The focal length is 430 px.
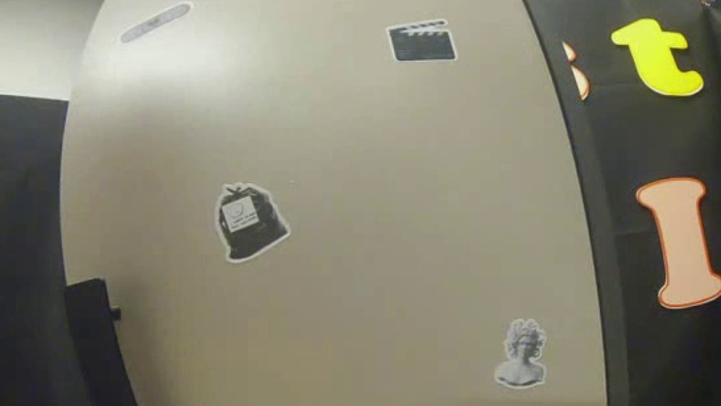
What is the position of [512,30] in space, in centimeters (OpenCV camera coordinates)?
(11.2, -17.1, 31.3)

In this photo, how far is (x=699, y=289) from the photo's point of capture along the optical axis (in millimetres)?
640

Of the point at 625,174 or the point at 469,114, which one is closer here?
the point at 469,114

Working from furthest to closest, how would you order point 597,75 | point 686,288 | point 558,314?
point 597,75
point 686,288
point 558,314

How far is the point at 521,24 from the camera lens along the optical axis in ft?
1.03

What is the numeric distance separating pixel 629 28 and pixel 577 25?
0.444 ft

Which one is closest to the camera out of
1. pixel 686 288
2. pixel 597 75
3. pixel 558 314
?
pixel 558 314

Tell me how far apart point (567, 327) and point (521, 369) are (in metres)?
0.05

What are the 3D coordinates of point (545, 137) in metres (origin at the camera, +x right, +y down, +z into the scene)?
(0.130, -0.061, 0.289)

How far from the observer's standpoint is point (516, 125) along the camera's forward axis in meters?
0.29

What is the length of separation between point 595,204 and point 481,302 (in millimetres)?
122

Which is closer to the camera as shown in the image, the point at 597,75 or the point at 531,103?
the point at 531,103

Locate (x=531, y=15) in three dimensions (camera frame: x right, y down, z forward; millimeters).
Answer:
(132, -198, 318)

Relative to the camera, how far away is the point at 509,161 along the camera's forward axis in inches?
11.15

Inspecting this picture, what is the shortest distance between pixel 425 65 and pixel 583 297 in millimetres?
225

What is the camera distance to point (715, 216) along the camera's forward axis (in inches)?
26.07

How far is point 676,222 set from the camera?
692 mm

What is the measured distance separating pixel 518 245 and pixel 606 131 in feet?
2.29

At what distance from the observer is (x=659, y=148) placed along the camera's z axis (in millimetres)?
742

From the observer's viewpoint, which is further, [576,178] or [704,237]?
[704,237]

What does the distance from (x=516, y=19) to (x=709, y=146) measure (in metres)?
0.73

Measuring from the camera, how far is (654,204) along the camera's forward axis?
71.7 centimetres

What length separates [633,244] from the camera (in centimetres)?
71.3
